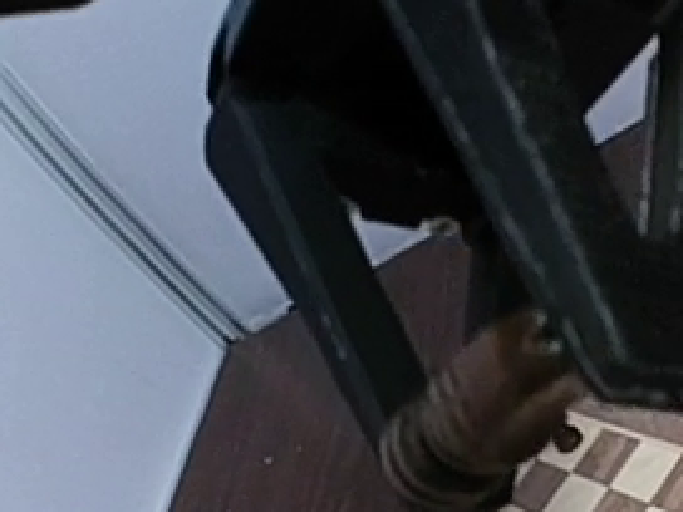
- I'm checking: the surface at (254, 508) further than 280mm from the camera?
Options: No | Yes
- Yes
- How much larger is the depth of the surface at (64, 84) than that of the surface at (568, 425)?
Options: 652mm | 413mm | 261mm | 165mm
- 413mm
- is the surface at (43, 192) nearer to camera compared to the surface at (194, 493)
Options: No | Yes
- No
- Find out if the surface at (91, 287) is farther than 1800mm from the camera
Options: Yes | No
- No
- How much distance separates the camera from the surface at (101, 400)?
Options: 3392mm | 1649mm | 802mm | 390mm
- 802mm
